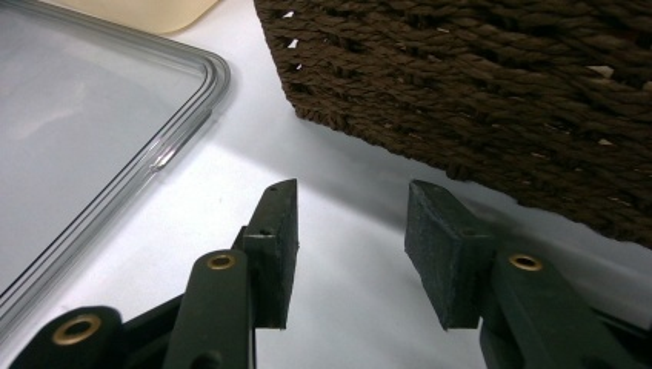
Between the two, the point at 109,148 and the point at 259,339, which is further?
the point at 109,148

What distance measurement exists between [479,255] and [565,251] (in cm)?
7.0

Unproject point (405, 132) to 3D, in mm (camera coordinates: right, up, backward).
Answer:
(31, 20, -131)

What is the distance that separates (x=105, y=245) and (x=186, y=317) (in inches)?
4.33

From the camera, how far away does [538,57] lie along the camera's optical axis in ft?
0.272

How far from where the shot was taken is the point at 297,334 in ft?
0.366

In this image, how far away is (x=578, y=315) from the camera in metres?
0.053

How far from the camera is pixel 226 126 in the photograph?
0.167m

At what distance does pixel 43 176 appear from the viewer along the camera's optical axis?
0.163 m

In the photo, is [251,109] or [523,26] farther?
[251,109]

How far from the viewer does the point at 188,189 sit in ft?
0.489

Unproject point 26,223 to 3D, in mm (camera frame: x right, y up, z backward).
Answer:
(-134, -18, -149)

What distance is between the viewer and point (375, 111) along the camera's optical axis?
13.1cm

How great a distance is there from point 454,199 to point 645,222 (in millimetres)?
66

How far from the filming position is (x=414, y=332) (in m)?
0.108

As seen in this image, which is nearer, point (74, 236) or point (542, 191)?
point (542, 191)

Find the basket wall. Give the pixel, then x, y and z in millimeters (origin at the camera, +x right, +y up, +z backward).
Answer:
(477, 76), at (45, 32, -98)

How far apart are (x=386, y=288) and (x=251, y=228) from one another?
63 mm
